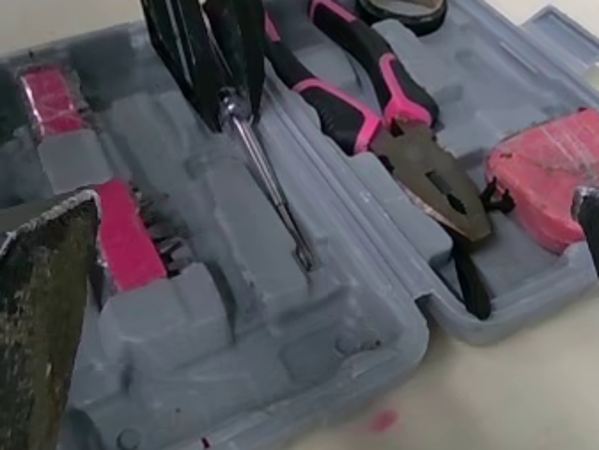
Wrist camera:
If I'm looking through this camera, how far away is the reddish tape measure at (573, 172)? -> ~25.6 cm
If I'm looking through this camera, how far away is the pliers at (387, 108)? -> ~27.9 cm
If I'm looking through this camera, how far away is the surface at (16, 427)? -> ~7.1 cm
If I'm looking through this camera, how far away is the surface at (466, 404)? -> ~21.7 cm
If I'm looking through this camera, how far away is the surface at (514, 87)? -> ~30.3 cm
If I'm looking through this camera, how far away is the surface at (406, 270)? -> ~22.8 cm
